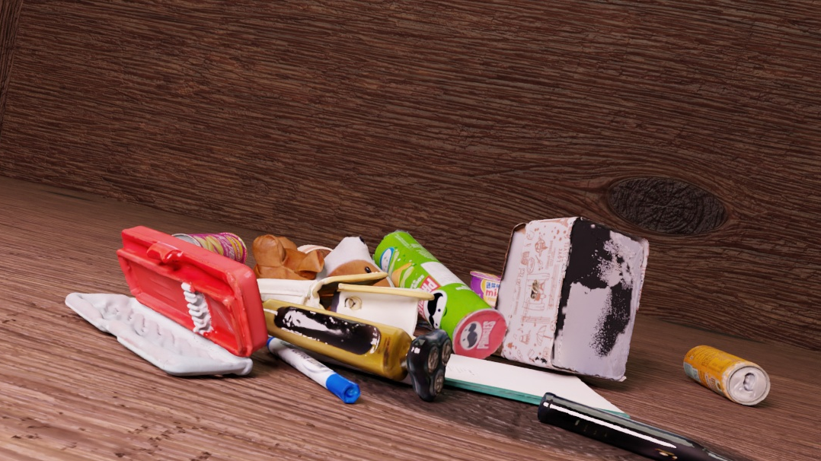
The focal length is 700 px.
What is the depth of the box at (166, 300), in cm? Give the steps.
Edges: (116, 251), (266, 341)
Actual span across the line of sight ≈ 14.6 cm
Span in the image = √((266 - 116)² + (341 - 251)²) = 175 px
Distance = focal length × actual span / span in the image = 700 × 14.6 / 175 = 58.4 cm
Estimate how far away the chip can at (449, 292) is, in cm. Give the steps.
Edges: (377, 245), (496, 349)
Actual span across the line of sight ≈ 20.3 cm
Span in the image = √((496 - 377)² + (349 - 245)²) = 158 px
Distance = focal length × actual span / span in the image = 700 × 20.3 / 158 = 89.9 cm
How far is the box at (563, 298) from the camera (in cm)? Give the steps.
Edges: (584, 217), (553, 369)
Actual span across the line of sight ≈ 19.2 cm
Span in the image = √((584 - 553)² + (369 - 217)²) = 155 px
Distance = focal length × actual span / span in the image = 700 × 19.2 / 155 = 86.7 cm
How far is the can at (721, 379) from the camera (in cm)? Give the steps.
Edges: (683, 359), (769, 392)
Actual span across the line of sight ≈ 13.0 cm
Span in the image = √((769 - 683)² + (392 - 359)²) = 92 px
Distance = focal length × actual span / span in the image = 700 × 13.0 / 92 = 98.9 cm
